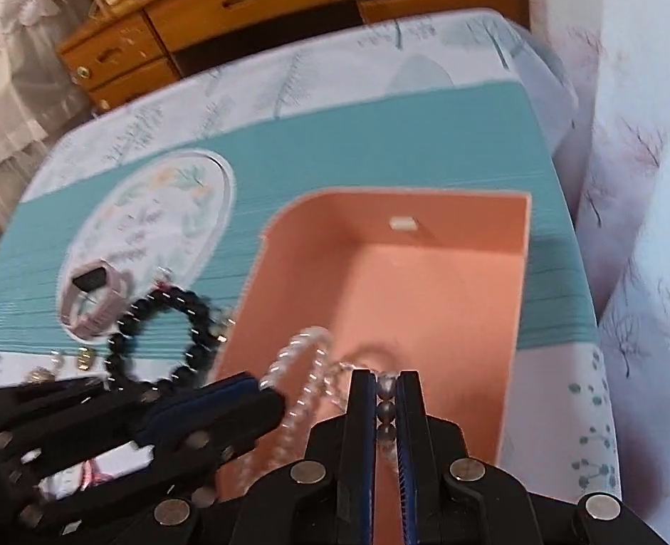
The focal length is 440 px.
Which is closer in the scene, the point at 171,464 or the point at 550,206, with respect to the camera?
the point at 171,464

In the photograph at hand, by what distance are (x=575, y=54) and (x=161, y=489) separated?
67.4 cm

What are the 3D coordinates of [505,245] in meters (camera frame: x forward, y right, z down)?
(0.220, 0.091, -0.015)

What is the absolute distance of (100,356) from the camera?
29.1cm

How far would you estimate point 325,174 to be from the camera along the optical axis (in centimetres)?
31.4

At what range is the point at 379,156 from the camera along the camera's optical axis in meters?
0.31

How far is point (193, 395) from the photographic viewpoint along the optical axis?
0.15m

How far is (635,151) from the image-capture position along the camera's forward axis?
1.257 feet

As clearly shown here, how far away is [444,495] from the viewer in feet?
0.24

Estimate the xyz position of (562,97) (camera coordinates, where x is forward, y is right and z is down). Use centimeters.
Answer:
(44.3, 26.7, -21.3)

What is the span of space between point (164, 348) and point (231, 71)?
14.26 inches

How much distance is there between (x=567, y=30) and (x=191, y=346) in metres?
0.61

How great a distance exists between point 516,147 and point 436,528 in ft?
0.88

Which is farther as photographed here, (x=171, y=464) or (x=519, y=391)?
(x=519, y=391)

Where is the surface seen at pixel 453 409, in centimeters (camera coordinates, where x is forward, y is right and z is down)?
(19.0, 5.4, 6.4)

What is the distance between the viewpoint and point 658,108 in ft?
1.06

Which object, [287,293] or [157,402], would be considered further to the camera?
[287,293]

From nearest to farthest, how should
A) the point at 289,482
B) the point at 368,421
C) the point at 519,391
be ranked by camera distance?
1. the point at 289,482
2. the point at 368,421
3. the point at 519,391

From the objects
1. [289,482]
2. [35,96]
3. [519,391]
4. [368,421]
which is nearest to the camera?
[289,482]

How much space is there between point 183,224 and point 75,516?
0.916 ft

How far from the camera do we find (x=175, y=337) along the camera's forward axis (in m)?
0.28

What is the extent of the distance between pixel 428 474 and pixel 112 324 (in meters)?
0.30

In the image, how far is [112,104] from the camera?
109.8cm
